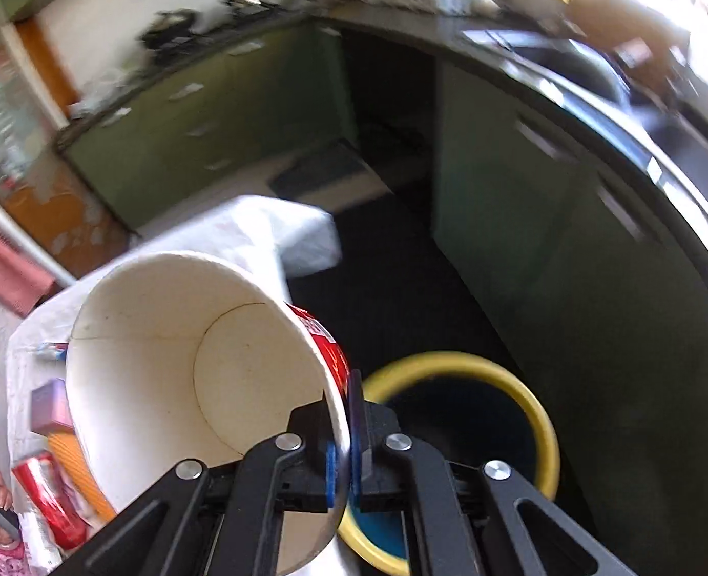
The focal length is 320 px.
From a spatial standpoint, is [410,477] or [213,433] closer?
[410,477]

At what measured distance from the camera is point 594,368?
0.50 metres

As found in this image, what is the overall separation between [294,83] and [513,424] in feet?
4.91

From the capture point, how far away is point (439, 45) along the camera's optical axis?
0.52 m

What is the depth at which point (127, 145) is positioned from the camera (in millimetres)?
1054

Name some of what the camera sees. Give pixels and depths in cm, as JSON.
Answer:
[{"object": "yellow-rimmed bin", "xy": [538, 414], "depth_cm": 27.7}, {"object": "noodle cup", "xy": [200, 378], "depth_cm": 15.7}]

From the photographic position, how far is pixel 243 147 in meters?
1.39

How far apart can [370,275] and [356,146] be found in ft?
2.29

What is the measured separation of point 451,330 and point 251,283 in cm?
94.7

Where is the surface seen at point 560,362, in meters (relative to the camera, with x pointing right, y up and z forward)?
(0.493, -0.170, 0.618)

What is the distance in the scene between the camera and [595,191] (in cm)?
36.4

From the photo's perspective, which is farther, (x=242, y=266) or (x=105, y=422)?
(x=242, y=266)

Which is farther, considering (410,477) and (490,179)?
(490,179)

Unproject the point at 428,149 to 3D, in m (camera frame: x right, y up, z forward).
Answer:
(0.214, 0.394, 0.821)

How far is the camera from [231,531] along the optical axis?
4.4 cm

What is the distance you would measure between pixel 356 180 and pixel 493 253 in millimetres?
837

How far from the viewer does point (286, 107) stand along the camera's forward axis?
1.31m

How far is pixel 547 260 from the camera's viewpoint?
0.55 metres
